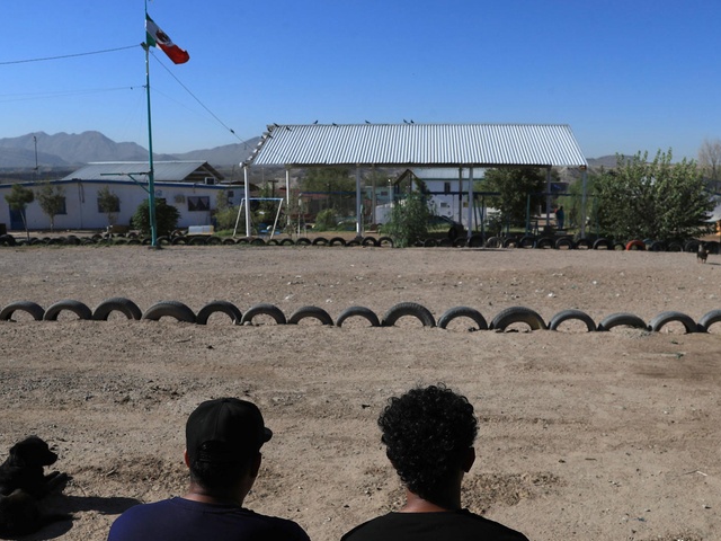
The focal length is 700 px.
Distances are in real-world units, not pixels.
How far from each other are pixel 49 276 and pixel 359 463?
1354 centimetres

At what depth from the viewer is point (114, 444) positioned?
215 inches

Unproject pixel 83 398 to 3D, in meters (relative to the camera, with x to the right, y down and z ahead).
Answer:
(-2.54, 1.18, 6.57)

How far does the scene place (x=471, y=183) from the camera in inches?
1189

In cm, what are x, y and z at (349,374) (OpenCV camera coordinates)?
(-11, 108, 726)

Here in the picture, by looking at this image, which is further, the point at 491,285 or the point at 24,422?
the point at 491,285

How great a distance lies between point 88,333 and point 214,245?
17.6 meters

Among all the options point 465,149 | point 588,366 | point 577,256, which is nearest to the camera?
point 588,366

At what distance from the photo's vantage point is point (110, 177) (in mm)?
54692

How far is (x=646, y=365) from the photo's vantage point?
24.7 feet

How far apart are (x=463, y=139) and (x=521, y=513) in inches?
1247

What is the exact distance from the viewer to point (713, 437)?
212 inches

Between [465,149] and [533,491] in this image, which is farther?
[465,149]

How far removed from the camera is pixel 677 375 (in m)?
7.12

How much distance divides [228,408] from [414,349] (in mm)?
6011

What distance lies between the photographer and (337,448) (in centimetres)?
534

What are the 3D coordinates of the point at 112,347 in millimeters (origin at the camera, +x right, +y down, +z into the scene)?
(-2947, 917, 8475)

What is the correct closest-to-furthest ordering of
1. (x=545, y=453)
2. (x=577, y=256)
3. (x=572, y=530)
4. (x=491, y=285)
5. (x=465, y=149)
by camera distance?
(x=572, y=530) < (x=545, y=453) < (x=491, y=285) < (x=577, y=256) < (x=465, y=149)

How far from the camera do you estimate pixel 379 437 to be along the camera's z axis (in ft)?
18.2

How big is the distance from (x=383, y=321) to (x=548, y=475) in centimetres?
514

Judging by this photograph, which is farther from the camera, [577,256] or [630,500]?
[577,256]

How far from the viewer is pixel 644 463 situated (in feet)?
16.2

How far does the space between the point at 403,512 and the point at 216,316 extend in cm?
927
